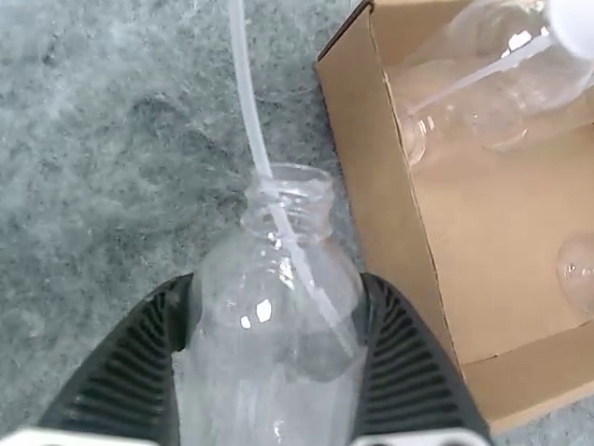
- Looking from the camera, how much further away is the box at (395,200) than point (225,256)? A rough figure will do.
- 43 millimeters
- What's the as-the-crow-flies distance from the tube at (245,82) to the box at (395,200)? A rough figure will do.
- 79 millimeters
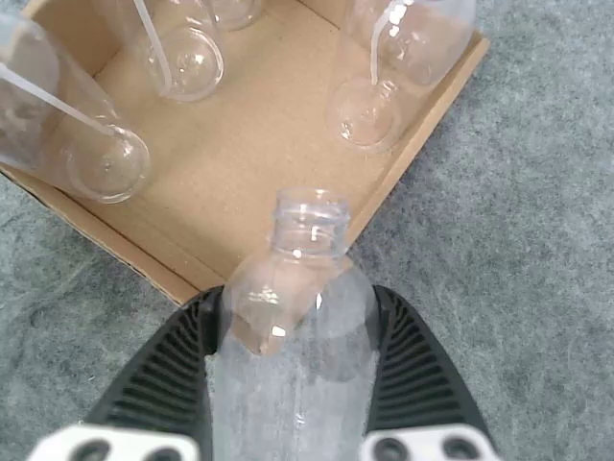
- Looking from the camera, how much further away is point (118,301) than point (329,225)? A rough figure will do.
- 80 millimeters
- What's the as-the-crow-flies distance from point (329,225) to point (275,45)? A rough figure will do.
- 145 millimeters
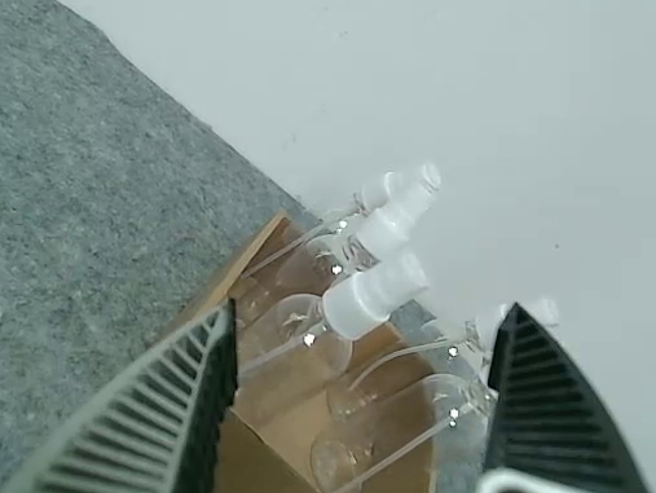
- Looking from the camera, how much further away is point (377,115) than point (35,431)? A rough figure will do.
- 292 millimeters
- What's the as-the-crow-flies distance from the box at (269,488) to point (168,141)? A rough figure will do.
- 311 millimeters
